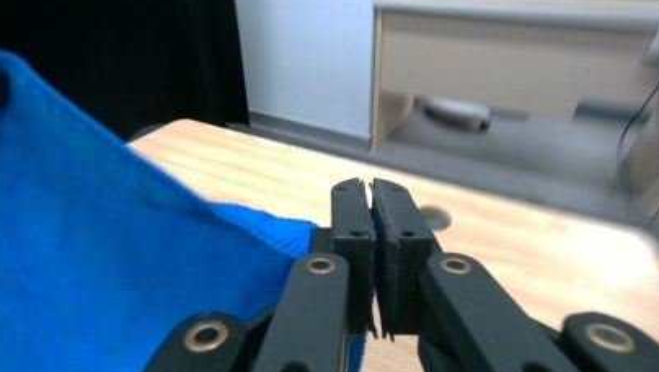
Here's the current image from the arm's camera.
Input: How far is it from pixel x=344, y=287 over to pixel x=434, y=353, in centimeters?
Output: Roughly 2 centimeters.
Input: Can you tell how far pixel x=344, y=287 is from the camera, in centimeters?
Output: Depth: 6 centimeters.
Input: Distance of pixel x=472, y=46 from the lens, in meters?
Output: It's about 1.32 meters away.
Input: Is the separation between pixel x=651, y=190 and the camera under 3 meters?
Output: Yes
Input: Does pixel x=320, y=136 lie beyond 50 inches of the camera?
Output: Yes
